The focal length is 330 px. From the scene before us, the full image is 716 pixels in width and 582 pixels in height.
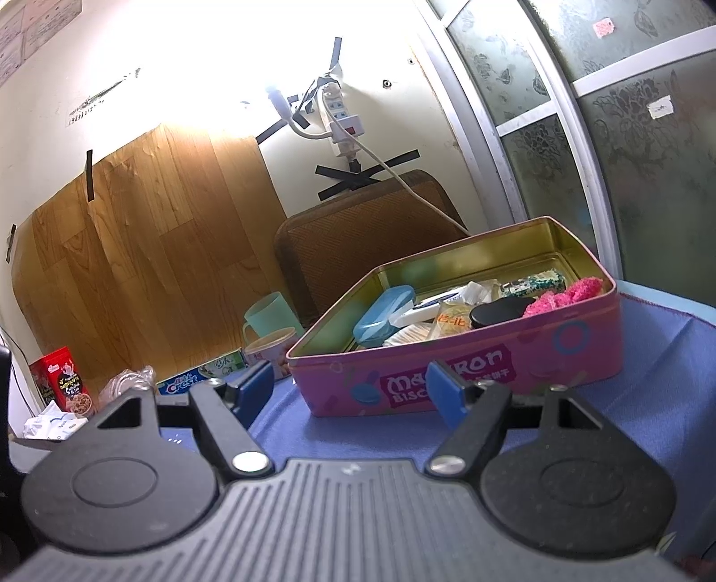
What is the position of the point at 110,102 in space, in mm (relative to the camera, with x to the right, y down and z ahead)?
(-564, -438, 550)

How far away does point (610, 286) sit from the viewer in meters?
0.190

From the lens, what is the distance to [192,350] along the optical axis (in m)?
0.656

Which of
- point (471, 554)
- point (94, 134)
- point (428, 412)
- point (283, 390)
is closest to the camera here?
point (471, 554)

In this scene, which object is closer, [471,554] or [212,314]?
[471,554]

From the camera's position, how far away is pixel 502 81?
0.494 metres

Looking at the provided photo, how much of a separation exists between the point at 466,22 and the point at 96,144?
84.8 centimetres

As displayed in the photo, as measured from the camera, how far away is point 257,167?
0.618 m

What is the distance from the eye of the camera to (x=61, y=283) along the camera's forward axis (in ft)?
1.907

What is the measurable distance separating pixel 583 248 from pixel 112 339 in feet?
2.856

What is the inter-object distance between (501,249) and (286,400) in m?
0.378

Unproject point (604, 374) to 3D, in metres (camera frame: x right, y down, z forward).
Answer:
(0.192, 0.065, 0.189)

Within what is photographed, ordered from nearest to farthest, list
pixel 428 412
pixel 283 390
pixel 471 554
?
pixel 471 554 → pixel 428 412 → pixel 283 390

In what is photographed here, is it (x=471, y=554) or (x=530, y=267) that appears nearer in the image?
(x=471, y=554)

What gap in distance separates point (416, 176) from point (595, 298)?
20.78 inches

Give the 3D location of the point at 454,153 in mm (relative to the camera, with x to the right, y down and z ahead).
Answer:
(239, -298, 677)

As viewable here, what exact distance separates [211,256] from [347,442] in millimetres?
503

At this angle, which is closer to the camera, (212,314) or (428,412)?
(428,412)

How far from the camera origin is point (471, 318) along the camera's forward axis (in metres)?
0.276

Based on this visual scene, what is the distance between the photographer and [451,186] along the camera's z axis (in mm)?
685

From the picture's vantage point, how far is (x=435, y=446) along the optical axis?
0.701 ft

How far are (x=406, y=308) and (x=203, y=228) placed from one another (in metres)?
0.438

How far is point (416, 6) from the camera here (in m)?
0.557
